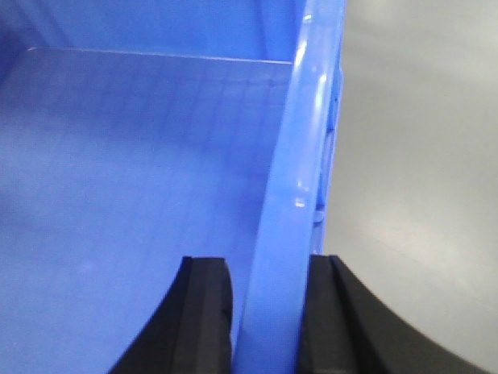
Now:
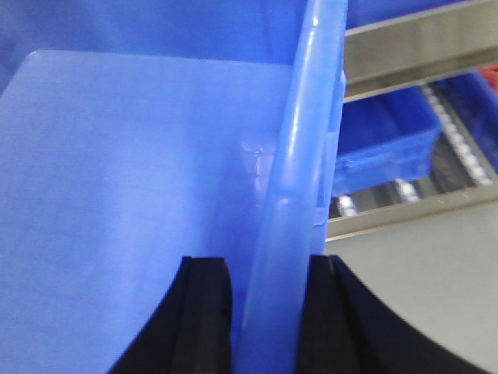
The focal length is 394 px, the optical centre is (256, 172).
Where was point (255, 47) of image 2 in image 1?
[255, 48]
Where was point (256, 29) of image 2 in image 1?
[257, 30]
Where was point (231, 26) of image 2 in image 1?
[232, 27]
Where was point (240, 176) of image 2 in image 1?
[241, 177]
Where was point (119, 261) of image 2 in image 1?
[120, 262]
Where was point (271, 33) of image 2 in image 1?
[271, 34]
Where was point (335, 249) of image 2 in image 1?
[335, 249]
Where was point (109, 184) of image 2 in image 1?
[110, 185]
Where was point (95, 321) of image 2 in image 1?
[96, 321]
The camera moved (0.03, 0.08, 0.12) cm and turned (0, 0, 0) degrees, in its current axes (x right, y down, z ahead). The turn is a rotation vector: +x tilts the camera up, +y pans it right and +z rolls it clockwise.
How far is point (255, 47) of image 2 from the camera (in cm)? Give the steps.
Same point in image 1: (255, 48)
Lens distortion: small
Without the rotation = (255, 48) rotated by (0, 0, 0) degrees = (255, 48)
Parallax in y = 48 - 47 = 1 px, too small to triangulate
Estimated depth ~ 32.7 cm
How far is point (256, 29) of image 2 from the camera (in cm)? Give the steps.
Same point in image 1: (257, 30)
Lens distortion: small
Without the rotation = (257, 30) rotated by (0, 0, 0) degrees = (257, 30)
Parallax in x = 257 - 256 = 1 px, too small to triangulate
Estimated depth ~ 31.1 cm
